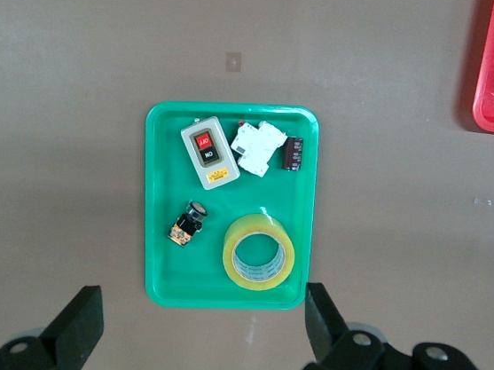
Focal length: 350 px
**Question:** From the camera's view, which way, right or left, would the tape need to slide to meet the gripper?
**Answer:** left

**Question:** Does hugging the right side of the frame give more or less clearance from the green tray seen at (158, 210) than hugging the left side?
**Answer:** more

